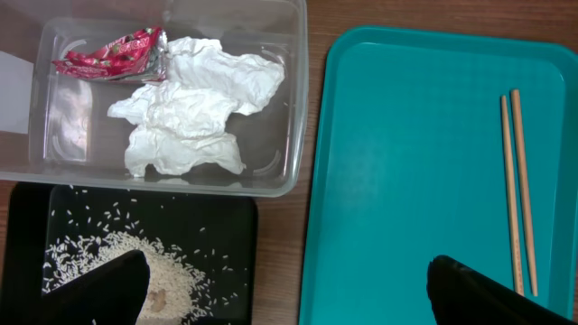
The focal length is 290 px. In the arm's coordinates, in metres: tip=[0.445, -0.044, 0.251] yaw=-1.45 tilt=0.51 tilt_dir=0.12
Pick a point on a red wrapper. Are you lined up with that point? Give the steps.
Red wrapper: at (127, 61)
Going straight down, the gripper lands at: (288, 203)
Gap right in the image: about -0.177 m
Gap up in the image: about 0.154 m
Image right, in the arm's axes = (cos(yaw), sin(yaw)) = (cos(-1.45), sin(-1.45)) = (0.121, -0.993)
Image up, in the arm's axes = (-sin(yaw), cos(yaw)) = (0.993, 0.121)
Move = gap right * image right + gap up * image up = -0.177 * (0.121, -0.993) + 0.154 * (0.993, 0.121) = (0.132, 0.194) m
New position = tip + move = (0.445, -0.044) + (0.132, 0.194) = (0.577, 0.150) m
Distance to move = sqrt(0.132^2 + 0.194^2) = 0.235 m
Lined up (within 0.02 m)? 0.235 >= 0.02, so no
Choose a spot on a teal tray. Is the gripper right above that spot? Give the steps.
Teal tray: at (408, 192)
Going straight down, the gripper lands at: (288, 203)
Gap right in the image: about 0.144 m
Gap up in the image: about 0.014 m
Image right, in the arm's axes = (cos(yaw), sin(yaw)) = (cos(-1.45), sin(-1.45)) = (0.121, -0.993)
Image up, in the arm's axes = (-sin(yaw), cos(yaw)) = (0.993, 0.121)
Move = gap right * image right + gap up * image up = 0.144 * (0.121, -0.993) + 0.014 * (0.993, 0.121) = (0.031, -0.141) m
New position = tip + move = (0.445, -0.044) + (0.031, -0.141) = (0.476, -0.185) m
Distance to move = sqrt(0.031^2 + (-0.141)^2) = 0.144 m
Lined up (within 0.02 m)? 0.144 >= 0.02, so no
